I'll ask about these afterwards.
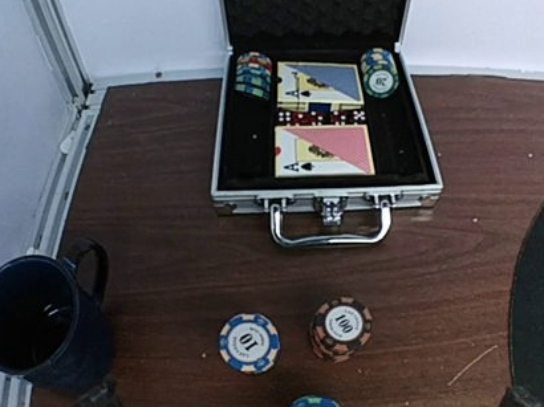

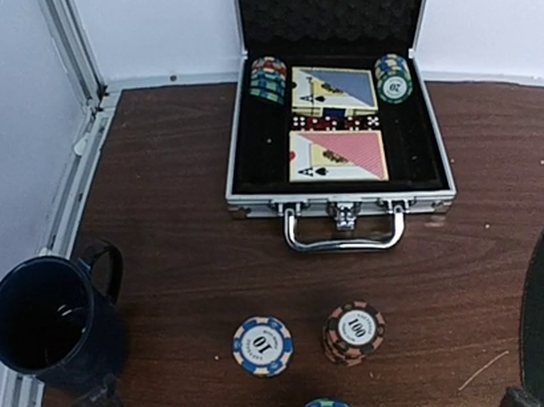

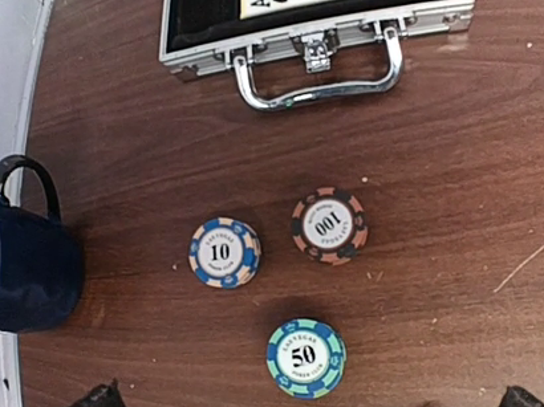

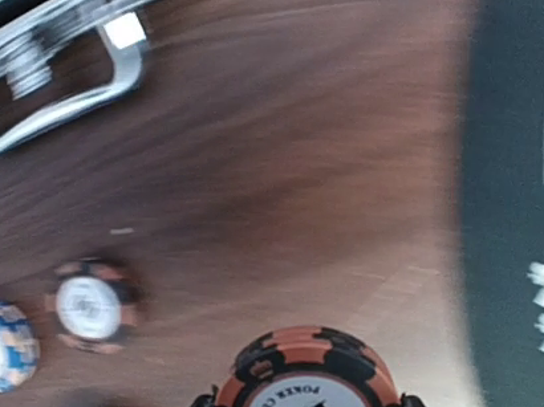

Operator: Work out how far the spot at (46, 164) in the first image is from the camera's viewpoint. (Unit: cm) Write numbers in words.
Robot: fifty centimetres
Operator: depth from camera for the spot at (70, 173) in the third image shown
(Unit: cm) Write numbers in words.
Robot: thirty-two centimetres
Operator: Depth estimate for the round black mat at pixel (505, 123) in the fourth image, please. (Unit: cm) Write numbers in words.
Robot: sixteen centimetres
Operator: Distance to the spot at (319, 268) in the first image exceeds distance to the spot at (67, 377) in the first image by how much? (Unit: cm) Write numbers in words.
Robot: ten centimetres
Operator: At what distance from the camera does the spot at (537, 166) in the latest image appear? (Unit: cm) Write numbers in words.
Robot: fifteen centimetres
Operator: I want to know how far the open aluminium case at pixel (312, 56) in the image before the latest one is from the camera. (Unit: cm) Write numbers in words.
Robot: twenty-six centimetres
